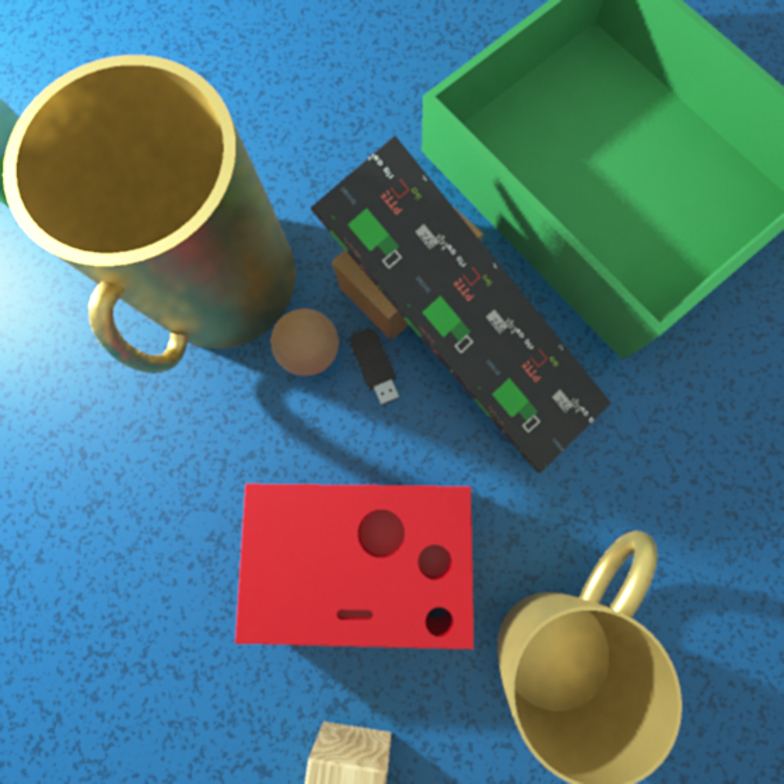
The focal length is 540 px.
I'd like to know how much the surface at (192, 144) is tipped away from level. 90°
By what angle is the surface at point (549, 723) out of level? 84°
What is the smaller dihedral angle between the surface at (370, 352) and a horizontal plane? 0°
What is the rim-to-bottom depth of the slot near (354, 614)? 0.6cm
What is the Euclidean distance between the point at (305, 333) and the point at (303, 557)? 12.1cm
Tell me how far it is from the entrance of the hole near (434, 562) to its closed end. 1.5cm
